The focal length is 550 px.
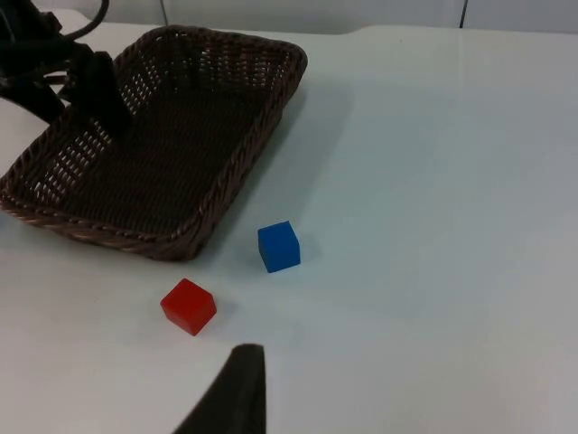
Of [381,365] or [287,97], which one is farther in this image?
[287,97]

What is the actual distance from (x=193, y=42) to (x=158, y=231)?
237 millimetres

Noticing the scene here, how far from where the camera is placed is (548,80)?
641 mm

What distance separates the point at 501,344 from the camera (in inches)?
16.83

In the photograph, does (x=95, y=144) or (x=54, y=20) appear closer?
(x=54, y=20)

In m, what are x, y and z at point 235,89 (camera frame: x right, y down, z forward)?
(-0.060, -0.163, 0.628)

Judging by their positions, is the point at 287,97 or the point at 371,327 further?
the point at 287,97

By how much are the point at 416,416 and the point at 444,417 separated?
0.019 meters

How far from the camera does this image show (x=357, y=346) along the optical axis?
0.431 m

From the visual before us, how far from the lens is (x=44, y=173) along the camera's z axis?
1.662 ft

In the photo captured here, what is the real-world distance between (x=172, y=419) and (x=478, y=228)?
1.012 ft

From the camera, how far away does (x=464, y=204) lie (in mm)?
522

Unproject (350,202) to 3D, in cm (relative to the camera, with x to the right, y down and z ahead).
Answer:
(6.1, -2.8, 53.0)

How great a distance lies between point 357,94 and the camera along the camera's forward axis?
25.15 inches

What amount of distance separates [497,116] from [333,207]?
22.3cm

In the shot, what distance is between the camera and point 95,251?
19.85 inches

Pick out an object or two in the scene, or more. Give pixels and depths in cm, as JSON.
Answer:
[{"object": "basket", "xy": [227, 193], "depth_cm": 48.0}, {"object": "small red cube", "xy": [188, 306], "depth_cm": 43.0}, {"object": "small blue cube", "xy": [278, 247], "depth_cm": 46.2}]

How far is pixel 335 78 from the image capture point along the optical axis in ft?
2.169
